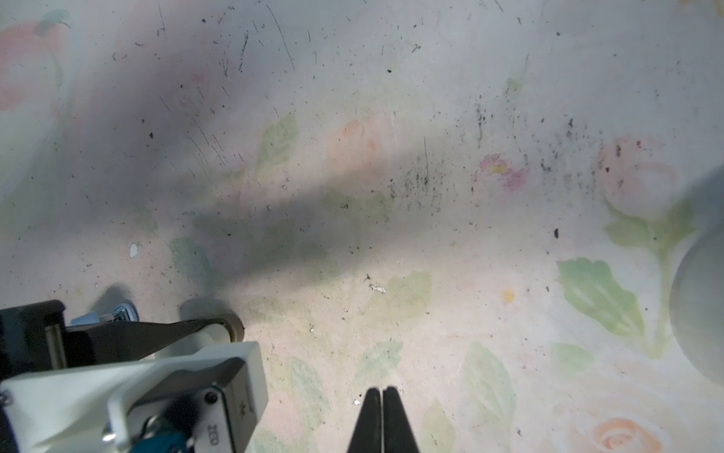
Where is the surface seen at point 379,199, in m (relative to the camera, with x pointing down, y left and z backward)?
(-0.016, -0.013, -0.192)

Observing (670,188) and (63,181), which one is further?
(63,181)

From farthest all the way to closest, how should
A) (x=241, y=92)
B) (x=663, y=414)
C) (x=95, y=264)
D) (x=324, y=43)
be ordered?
(x=95, y=264)
(x=241, y=92)
(x=324, y=43)
(x=663, y=414)

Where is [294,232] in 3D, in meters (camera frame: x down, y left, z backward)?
(0.005, 0.049, -0.213)

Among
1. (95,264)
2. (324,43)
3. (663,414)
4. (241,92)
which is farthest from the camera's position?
(95,264)

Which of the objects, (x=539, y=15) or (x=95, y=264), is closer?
(x=539, y=15)

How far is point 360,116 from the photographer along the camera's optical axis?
0.644 feet

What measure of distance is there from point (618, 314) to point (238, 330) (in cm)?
25.8

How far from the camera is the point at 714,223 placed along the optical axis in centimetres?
13.4

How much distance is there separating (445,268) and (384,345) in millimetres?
65

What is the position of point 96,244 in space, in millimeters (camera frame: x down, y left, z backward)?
(17, 250, -283)

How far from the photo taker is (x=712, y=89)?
136 mm

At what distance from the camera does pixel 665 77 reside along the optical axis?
142 millimetres

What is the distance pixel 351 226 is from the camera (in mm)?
199

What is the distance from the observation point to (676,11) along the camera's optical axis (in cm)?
14.1

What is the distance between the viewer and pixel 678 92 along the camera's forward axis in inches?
5.52

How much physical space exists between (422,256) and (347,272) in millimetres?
54

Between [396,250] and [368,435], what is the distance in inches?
4.92

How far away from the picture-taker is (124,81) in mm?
268

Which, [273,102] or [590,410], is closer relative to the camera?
[590,410]

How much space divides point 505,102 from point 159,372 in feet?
0.680

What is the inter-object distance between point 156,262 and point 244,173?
116 mm

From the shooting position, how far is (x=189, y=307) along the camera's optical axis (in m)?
0.247
